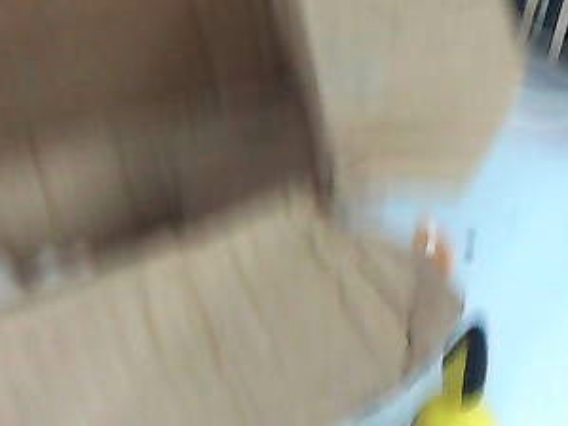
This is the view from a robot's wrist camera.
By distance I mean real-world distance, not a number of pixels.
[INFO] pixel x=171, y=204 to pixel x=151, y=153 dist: 23 mm
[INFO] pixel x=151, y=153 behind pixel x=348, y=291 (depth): 149 mm
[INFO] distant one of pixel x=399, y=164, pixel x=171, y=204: pixel x=171, y=204
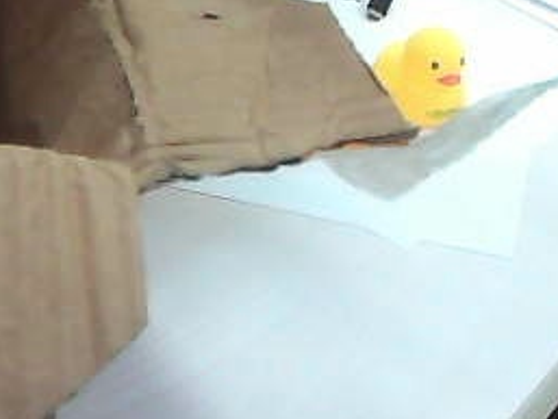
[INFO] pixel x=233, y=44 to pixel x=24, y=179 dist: 74 mm
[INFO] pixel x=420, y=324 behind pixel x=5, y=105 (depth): 51 mm
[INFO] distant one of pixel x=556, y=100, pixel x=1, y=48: pixel x=556, y=100
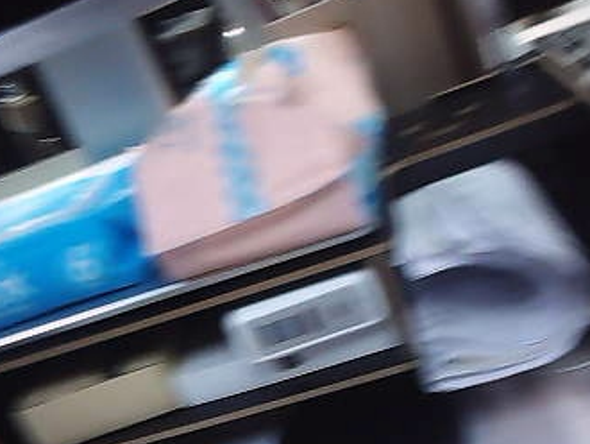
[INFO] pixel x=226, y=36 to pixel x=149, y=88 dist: 67 mm
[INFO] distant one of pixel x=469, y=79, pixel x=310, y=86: pixel x=469, y=79
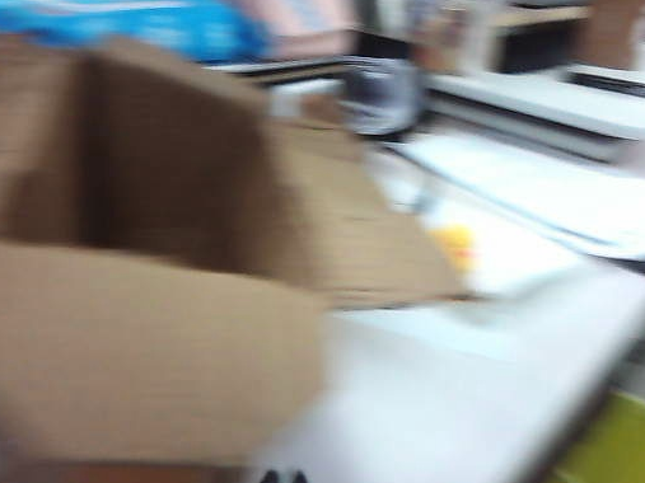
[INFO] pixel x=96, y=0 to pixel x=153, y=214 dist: 213 mm
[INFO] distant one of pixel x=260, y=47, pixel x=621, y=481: pixel x=621, y=481
